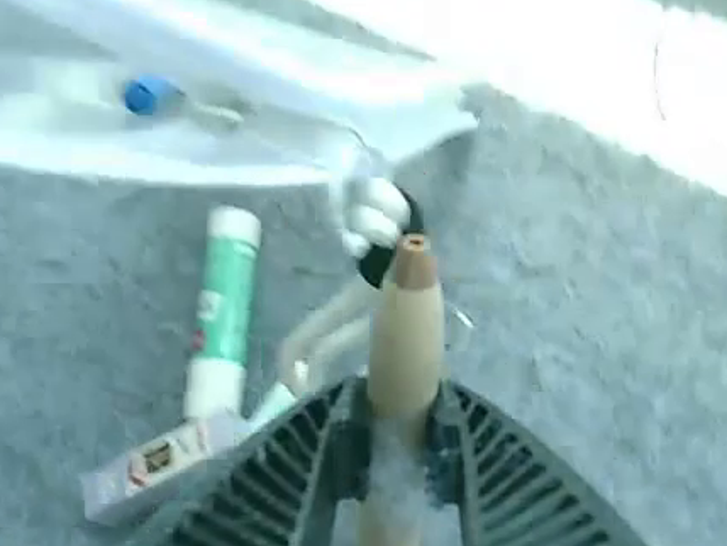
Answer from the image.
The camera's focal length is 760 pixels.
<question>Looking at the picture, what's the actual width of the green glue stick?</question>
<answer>Around 19mm, I'd say.</answer>
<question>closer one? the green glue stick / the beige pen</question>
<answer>The closer one is the beige pen.</answer>
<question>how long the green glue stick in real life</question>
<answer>Best guess, 80mm.</answer>
